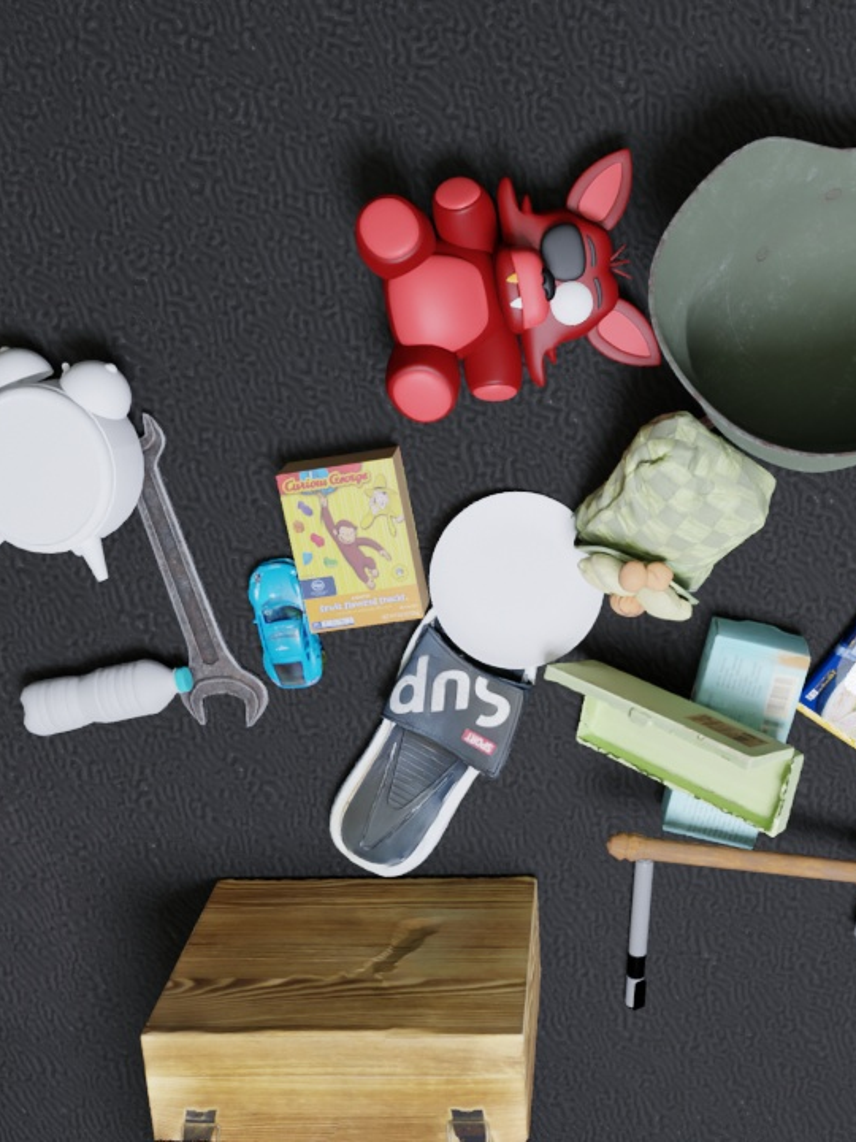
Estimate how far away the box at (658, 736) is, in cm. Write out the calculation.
Edges: (543, 676), (795, 795)
Real size ≈ 20.8 cm
Size in pixels = √((795 − 543)² + (795 − 676)²) = 279 px
Focal length ≈ 1450 px
Depth = focal length × real size ÷ size in pixels = 1450 × 20.8 ÷ 279 = 108.1 cm
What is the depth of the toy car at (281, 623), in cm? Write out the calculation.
Edges: (272, 558), (301, 689)
Real size ≈ 10.5 cm
Size in pixels = √((301 − 272)² + (689 − 558)²) = 134 px
Depth = focal length × real size ÷ size in pixels = 1450 × 10.5 ÷ 134 = 113.6 cm
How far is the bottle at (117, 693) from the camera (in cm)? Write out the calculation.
Edges: (23, 712), (192, 677)
Real size ≈ 13.8 cm
Size in pixels = √((192 − 23)² + (712 − 677)²) = 173 px
Depth = focal length × real size ÷ size in pixels = 1450 × 13.8 ÷ 173 = 115.7 cm
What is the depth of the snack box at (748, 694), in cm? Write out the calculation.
Edges: (765, 623), (707, 840)
Real size ≈ 17.6 cm
Size in pixels = √((765 − 707)² + (840 − 623)²) = 225 px
Depth = focal length × real size ÷ size in pixels = 1450 × 17.6 ÷ 225 = 113.4 cm
